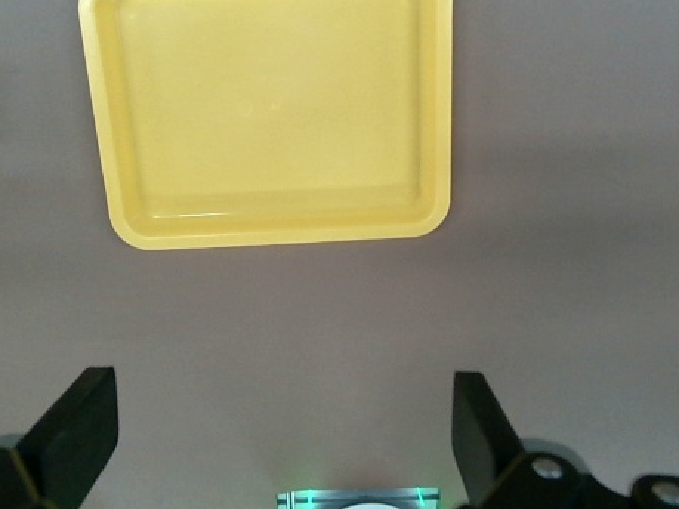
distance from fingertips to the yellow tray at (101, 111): 43.8 centimetres
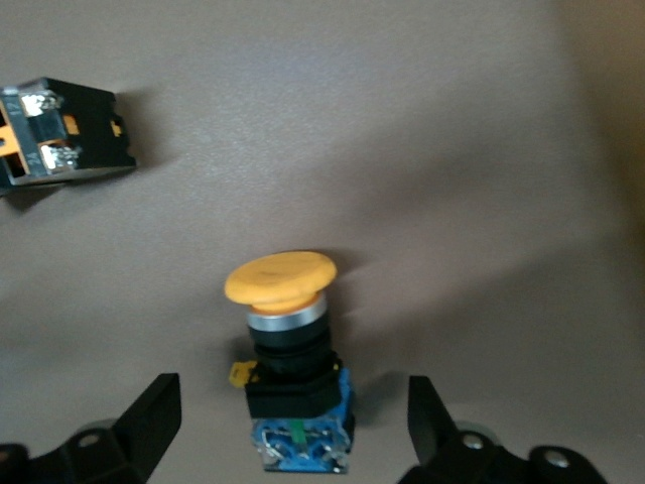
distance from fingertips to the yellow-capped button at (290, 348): 4.1 centimetres
